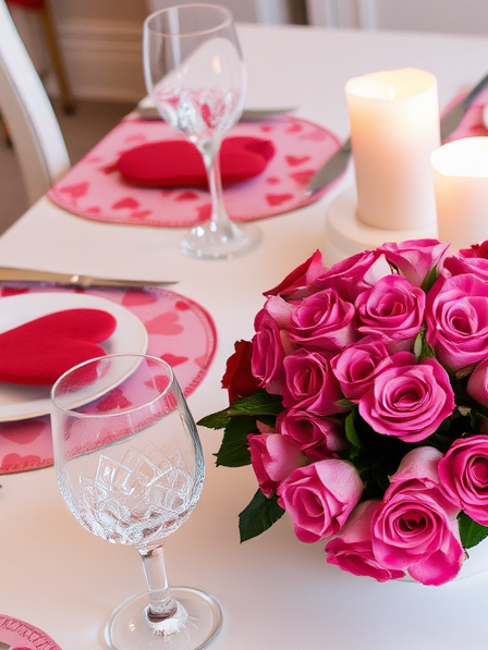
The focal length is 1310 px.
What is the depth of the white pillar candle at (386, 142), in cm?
106.4
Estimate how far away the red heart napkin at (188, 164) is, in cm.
134.8
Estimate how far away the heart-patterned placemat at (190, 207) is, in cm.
133.7
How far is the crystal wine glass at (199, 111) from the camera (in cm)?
121.0
